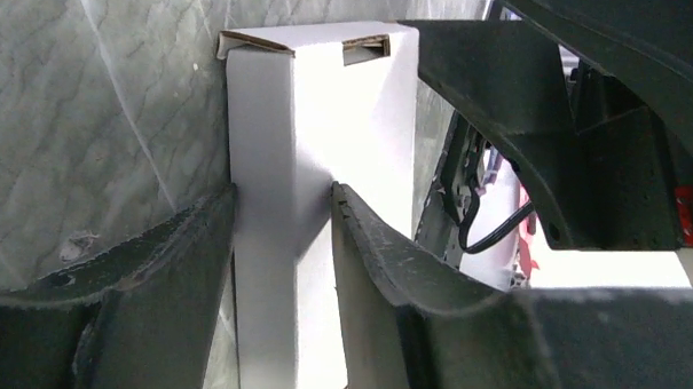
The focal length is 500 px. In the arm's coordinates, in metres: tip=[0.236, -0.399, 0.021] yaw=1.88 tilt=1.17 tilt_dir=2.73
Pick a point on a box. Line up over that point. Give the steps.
Box: at (324, 77)
Spot straight below the gripper: (274, 190)
Error right in the image ~ 0.003 m
Error up in the image ~ 0.034 m
Image right, in the arm's axes = (cos(yaw), sin(yaw)) = (cos(1.88), sin(1.88)) = (-0.304, 0.953)
Image up, in the arm's axes = (-sin(yaw), cos(yaw)) = (-0.953, -0.304)
Move = error right * image right + error up * image up = 0.003 * (-0.304, 0.953) + 0.034 * (-0.953, -0.304) = (-0.033, -0.007) m
New position = tip + move = (0.236, -0.399) + (-0.033, -0.007) = (0.203, -0.406) m
Length of the move = sqrt((-0.033)**2 + (-0.007)**2) = 0.034 m
Lined up before the move (within 0.02 m)? 0.034 >= 0.02, so no
